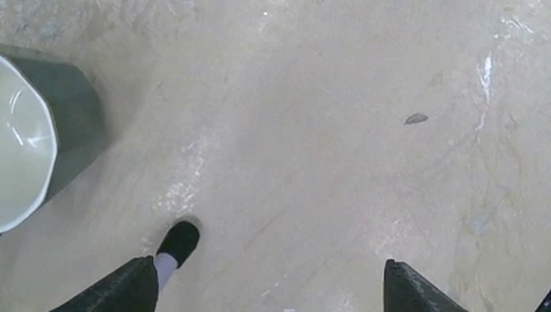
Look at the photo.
- What's the depth to the spot at (205,252)?
- 370 millimeters.
- What distance is the spot at (190,53) from the camera at?
- The camera is 350 millimeters from the spot at (190,53).
- The spot at (42,280) closer than 800 millimeters to the lens? Yes or no?
- yes
- From the camera, how far is the spot at (515,251)?
- 371 millimeters.
- Tell me the depth offset from the spot at (15,67) to the spot at (80,185).
- Something like 124 millimeters.
- How much distance separates the camera from the spot at (54,21)?
- 347 millimeters from the camera.
- Please give distance of the spot at (54,21) from the spot at (190,53).
- My estimate is 80 millimeters.
